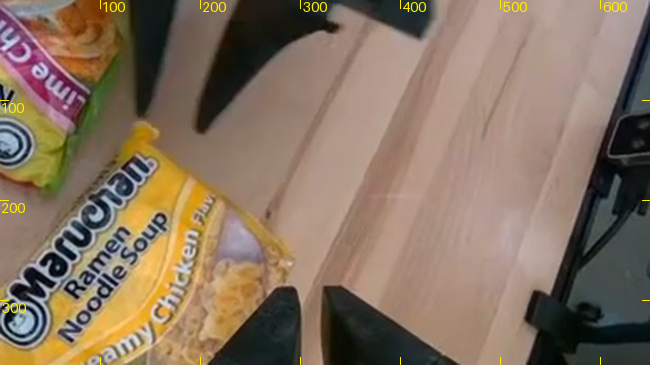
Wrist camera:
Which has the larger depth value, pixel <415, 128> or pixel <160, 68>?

Pixel <415, 128>

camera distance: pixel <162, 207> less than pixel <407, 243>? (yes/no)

Yes

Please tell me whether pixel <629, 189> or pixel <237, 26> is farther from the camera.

Pixel <629, 189>

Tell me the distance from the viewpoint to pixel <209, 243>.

25.2 cm

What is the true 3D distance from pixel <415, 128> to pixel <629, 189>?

19.3 cm

